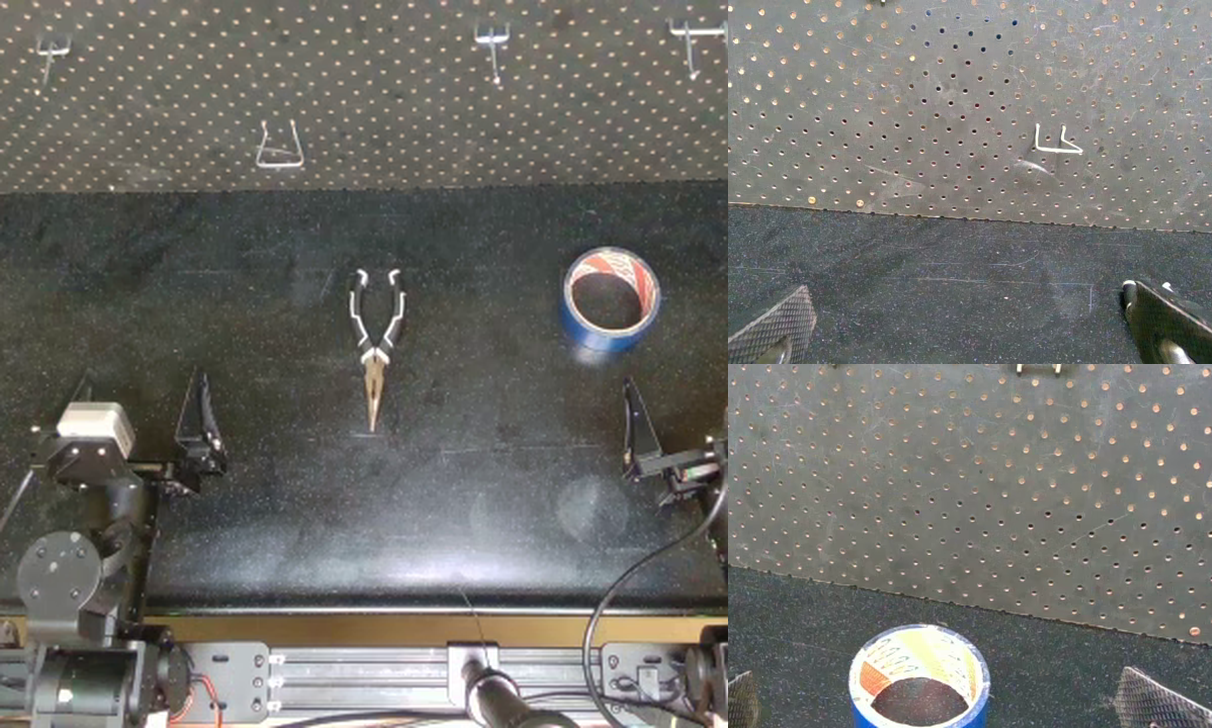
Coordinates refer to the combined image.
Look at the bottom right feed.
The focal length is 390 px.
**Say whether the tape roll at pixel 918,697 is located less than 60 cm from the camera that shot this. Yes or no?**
yes

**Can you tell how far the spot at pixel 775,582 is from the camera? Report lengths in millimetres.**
397

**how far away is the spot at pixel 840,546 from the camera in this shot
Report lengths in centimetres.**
38.6

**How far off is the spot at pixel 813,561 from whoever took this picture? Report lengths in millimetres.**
397

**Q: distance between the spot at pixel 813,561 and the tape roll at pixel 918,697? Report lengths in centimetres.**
19.9

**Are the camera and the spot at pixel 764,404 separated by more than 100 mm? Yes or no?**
yes

